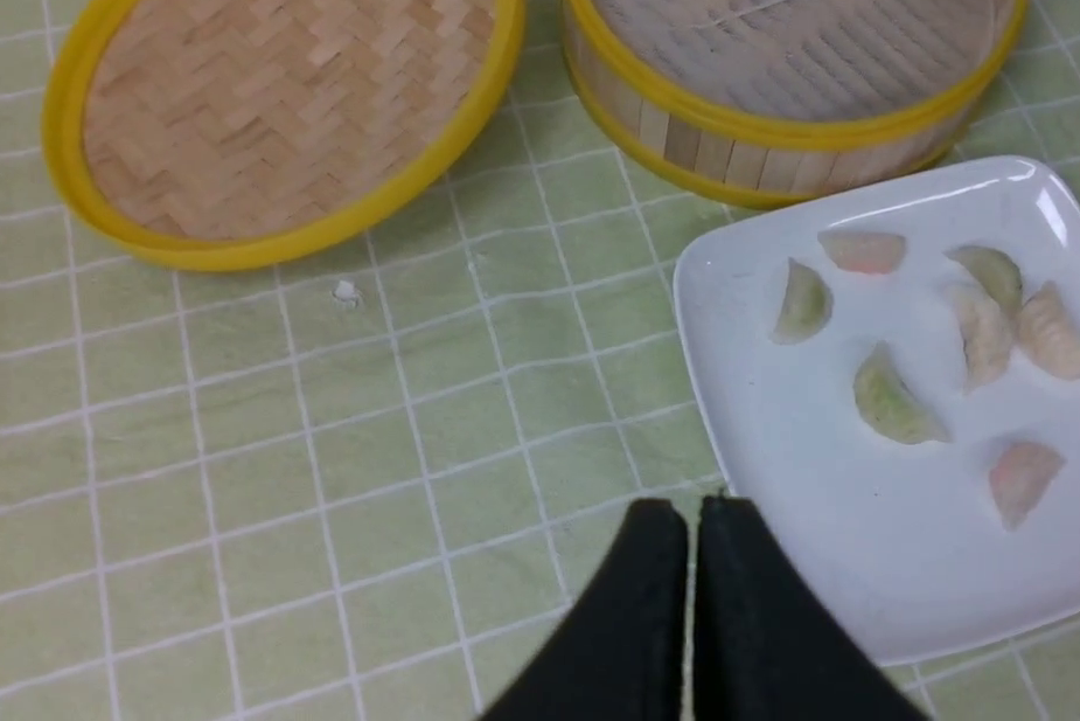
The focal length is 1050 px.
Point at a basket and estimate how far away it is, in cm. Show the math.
Position in the image: (764, 158)
Endpoints: (564, 36), (1002, 63)
Size in the image = √((1002 - 564)² + (63 - 36)²) = 439 px
Physical size ≈ 23.3 cm
Depth = focal length × physical size / size in the image = 1050 × 23.3 / 439 = 55.7 cm
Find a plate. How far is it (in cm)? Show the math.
Position in the image: (934, 584)
Endpoints: (868, 186), (1036, 627)
Size in the image = √((1036 - 868)² + (627 - 186)²) = 472 px
Physical size ≈ 23.8 cm
Depth = focal length × physical size / size in the image = 1050 × 23.8 / 472 = 52.9 cm
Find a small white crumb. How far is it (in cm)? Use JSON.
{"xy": [348, 296], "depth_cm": 53.9}
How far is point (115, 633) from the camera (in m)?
0.458
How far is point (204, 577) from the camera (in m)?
0.472
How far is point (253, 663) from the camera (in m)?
0.458
